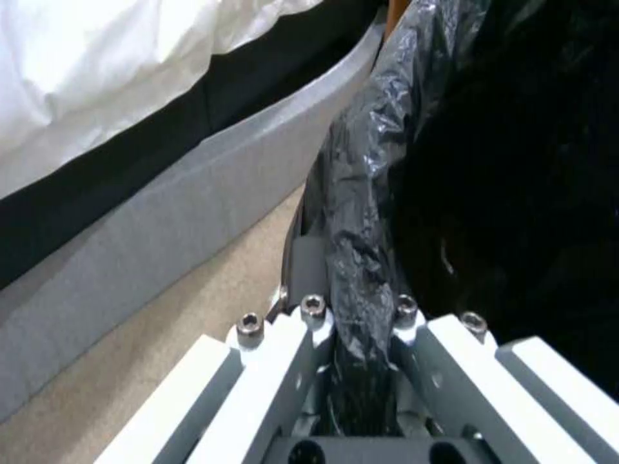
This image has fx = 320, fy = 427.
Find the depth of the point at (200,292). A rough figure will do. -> 60 centimetres.
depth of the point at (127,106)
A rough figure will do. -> 37 centimetres.
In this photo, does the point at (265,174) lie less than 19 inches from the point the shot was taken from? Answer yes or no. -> No.
